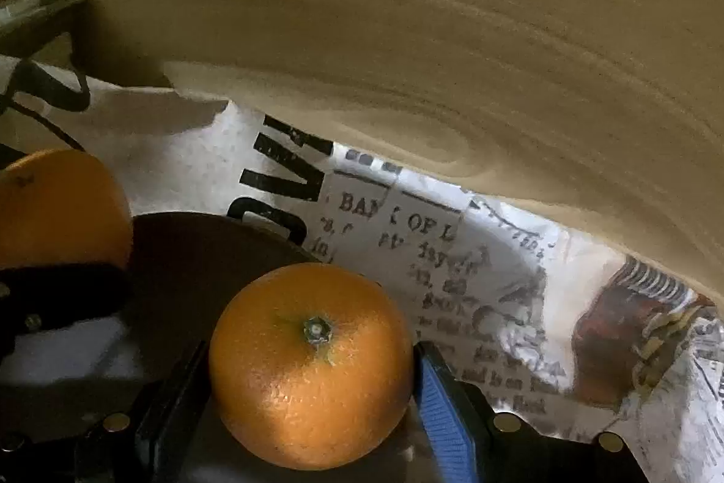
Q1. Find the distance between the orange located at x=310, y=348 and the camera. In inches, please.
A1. 3.7 inches.

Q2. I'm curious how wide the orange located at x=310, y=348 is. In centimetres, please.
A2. 5.6 centimetres.

